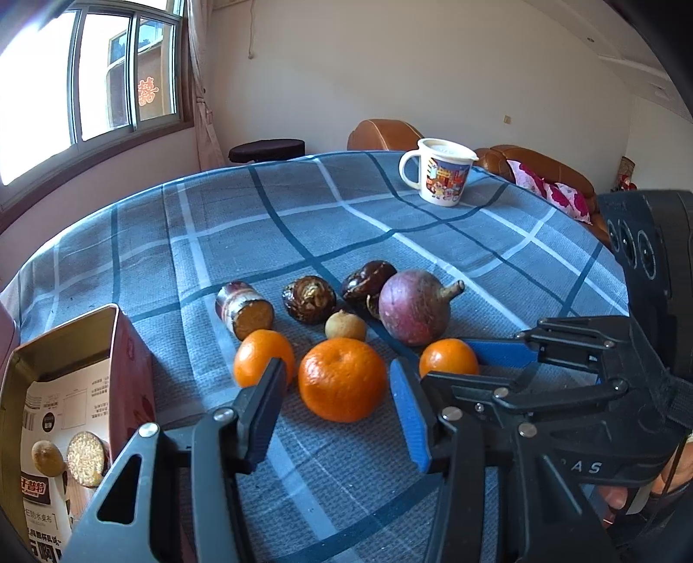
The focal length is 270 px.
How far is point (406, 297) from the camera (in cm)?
15.7
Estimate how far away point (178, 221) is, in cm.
27.2
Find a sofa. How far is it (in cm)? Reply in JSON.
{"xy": [542, 173], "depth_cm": 187.1}
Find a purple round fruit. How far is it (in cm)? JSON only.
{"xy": [414, 306], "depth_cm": 15.4}
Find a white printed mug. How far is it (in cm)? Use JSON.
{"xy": [440, 178], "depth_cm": 36.1}
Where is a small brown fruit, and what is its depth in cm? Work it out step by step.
Position in the image: (345, 326)
Edge pixels: (324, 324), (366, 326)
Apparent span = √((366 − 324)² + (326 − 324)²) = 42 px
Physical span ≈ 2.7 cm
Depth = focal length × physical span / apparent span = 270 × 2.7 / 42 = 17.4 cm
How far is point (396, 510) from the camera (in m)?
0.097
